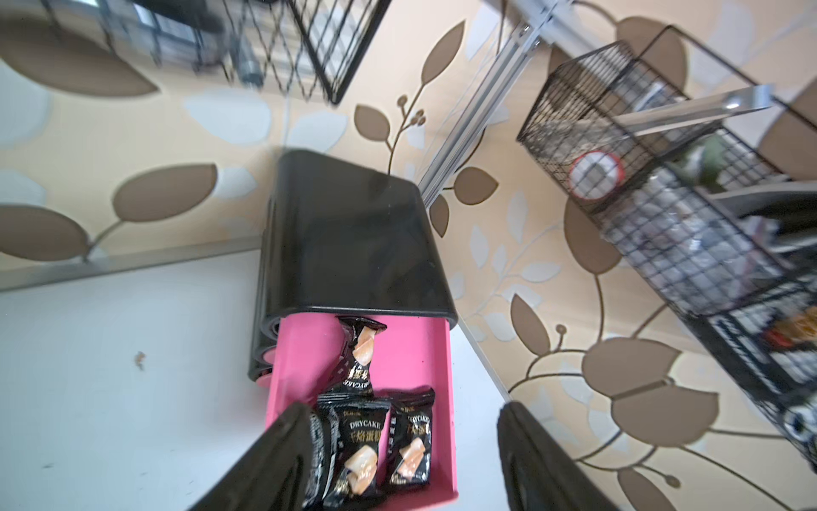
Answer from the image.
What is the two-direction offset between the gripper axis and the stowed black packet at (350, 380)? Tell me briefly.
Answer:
Move the gripper 0.049 m left and 0.115 m down.
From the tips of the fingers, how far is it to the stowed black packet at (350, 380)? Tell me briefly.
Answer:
roughly 0.168 m
